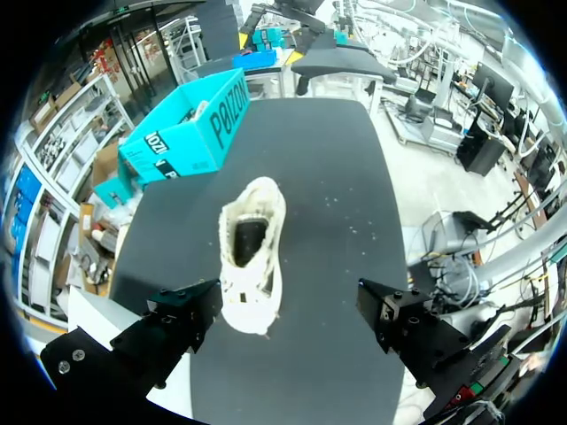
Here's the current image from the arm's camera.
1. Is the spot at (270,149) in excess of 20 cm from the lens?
Yes.
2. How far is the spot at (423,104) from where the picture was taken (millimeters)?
1450 mm.
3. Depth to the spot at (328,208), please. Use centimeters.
36.1 cm.
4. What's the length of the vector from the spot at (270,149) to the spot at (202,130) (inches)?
7.3 in.
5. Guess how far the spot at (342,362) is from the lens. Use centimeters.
22.1 cm.
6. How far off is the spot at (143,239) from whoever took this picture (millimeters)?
360 mm.
